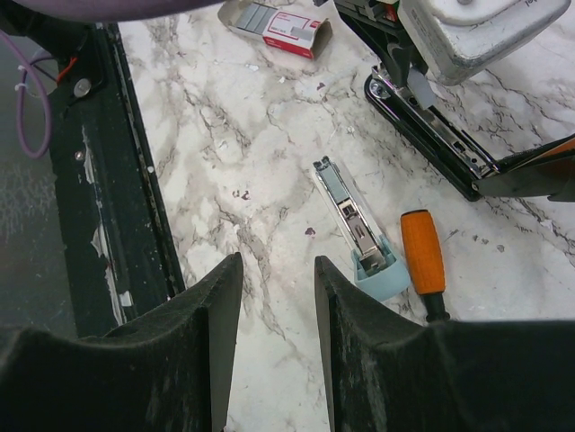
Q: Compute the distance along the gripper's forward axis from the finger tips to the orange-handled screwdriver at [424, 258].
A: The approach depth from the fingertips to the orange-handled screwdriver at [424, 258] is about 2.6 in.
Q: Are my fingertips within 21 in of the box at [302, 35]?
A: Yes.
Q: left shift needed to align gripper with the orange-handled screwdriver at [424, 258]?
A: No.
